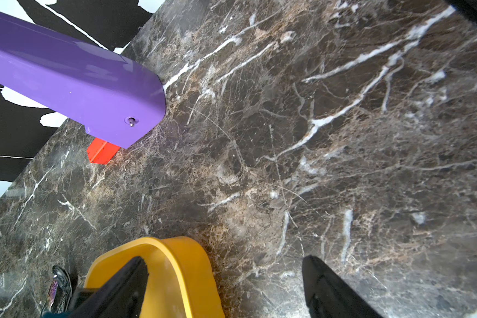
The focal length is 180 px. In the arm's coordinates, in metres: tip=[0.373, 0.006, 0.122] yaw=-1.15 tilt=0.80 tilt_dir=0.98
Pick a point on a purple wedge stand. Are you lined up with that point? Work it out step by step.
Purple wedge stand: pixel (87, 82)
Going straight down, the gripper lands at: (275, 230)
Gap right in the image ~ -0.179 m
Gap up in the image ~ 0.148 m
Image right, in the arm's axes = (cos(yaw), sin(yaw)) = (cos(-1.15), sin(-1.15)) = (0.408, -0.913)
Image up, in the arm's axes = (-sin(yaw), cos(yaw)) = (0.913, 0.408)
Move = gap right * image right + gap up * image up = -0.179 * (0.408, -0.913) + 0.148 * (0.913, 0.408) = (0.062, 0.224) m
New position = tip + move = (0.373, 0.006) + (0.062, 0.224) = (0.435, 0.230) m
Length of the move = sqrt(0.062**2 + 0.224**2) = 0.232 m
Lined up (within 0.02 m)? 0.232 >= 0.02, so no
